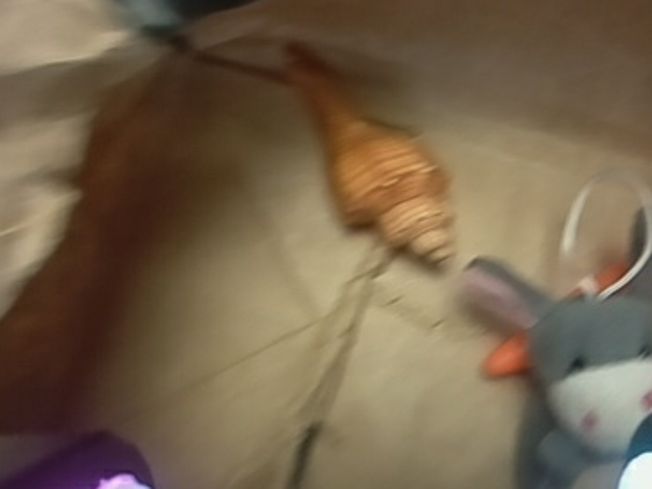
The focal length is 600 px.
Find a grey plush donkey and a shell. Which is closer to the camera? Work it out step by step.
Grey plush donkey: at (604, 360), depth ≈ 14.8 cm
Shell: at (388, 186), depth ≈ 17.3 cm
Comparison: 14.8 < 17.3
Closer to the camera: grey plush donkey
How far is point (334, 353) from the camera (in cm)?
19.3
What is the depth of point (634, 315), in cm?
15.3
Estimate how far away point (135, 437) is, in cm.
19.1
